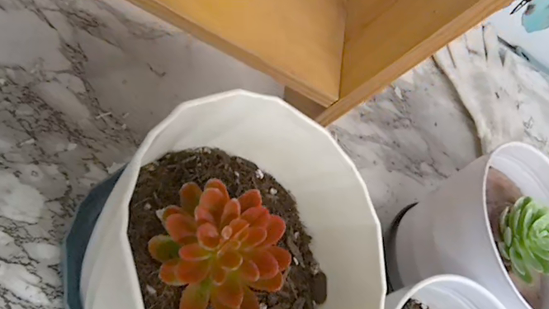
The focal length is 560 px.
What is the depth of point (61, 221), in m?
0.323
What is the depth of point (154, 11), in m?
0.323
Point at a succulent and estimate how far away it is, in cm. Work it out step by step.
Location: (219, 252)
Opposite edges: (151, 254), (284, 249)
Span in the image = √((284 - 151)² + (254 - 249)²) = 133 px
True span ≈ 6.4 cm
Distance = focal length · true span / span in the image = 560 · 6.4 / 133 = 26.9 cm
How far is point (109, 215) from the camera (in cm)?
23.0
